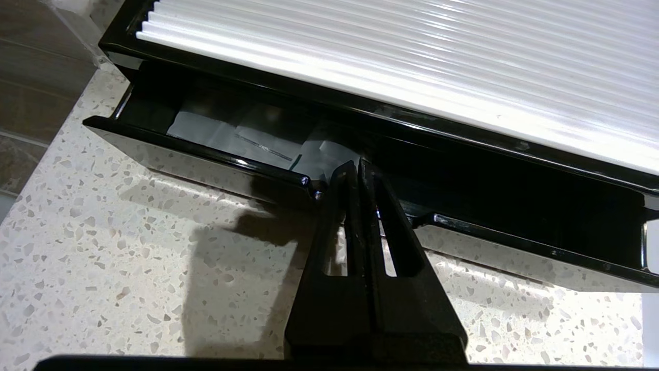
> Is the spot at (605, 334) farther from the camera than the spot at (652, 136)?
yes
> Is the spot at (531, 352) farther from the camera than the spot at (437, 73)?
yes
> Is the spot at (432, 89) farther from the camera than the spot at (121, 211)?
no
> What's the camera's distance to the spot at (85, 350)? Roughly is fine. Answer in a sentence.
The estimated depth of the spot at (85, 350) from the camera is 146 mm.
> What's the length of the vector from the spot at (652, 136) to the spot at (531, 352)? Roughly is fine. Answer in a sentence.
As the crow flies, the spot at (652, 136) to the spot at (531, 352) is 104 mm.
